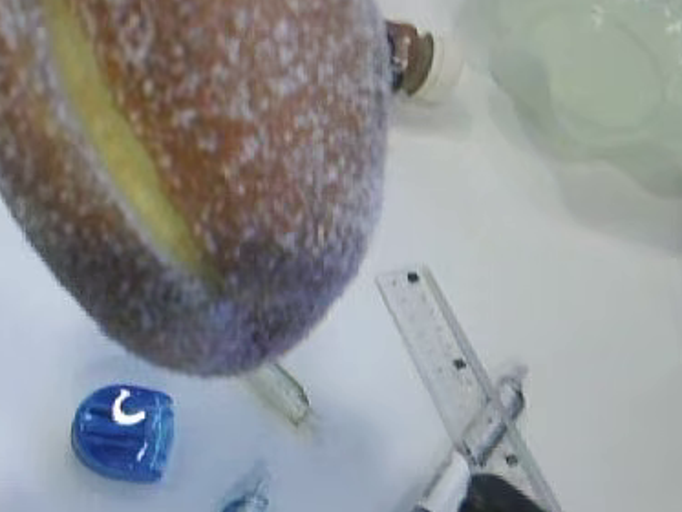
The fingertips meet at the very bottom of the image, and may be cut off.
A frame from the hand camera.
Prompt: sideways offset the bread vs gripper
Response: 0.5 centimetres to the left

Prompt: The ruler at 463,390: nearer than 50 centimetres to the end effector's fingertips? Answer yes or no.
Response: yes

